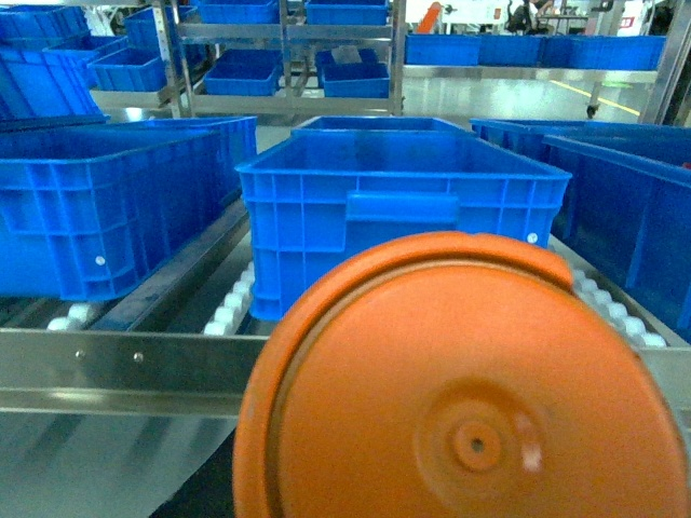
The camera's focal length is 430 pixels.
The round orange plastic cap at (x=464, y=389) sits 90 mm from the camera.
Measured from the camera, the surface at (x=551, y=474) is 87 mm away.
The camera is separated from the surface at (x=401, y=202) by 395 mm.
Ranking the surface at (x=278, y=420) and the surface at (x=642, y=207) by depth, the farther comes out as the surface at (x=642, y=207).
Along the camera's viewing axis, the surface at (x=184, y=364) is 418 mm out.
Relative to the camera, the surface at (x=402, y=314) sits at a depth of 97 mm.
